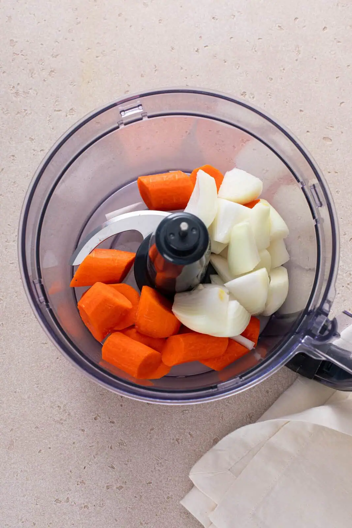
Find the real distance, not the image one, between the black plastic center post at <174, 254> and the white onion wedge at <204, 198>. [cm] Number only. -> 6.4
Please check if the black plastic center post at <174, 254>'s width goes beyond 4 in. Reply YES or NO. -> NO
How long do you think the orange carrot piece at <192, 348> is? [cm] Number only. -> 4.6
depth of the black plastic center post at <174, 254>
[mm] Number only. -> 441
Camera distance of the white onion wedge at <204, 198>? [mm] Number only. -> 488
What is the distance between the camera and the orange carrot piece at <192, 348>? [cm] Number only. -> 48.5
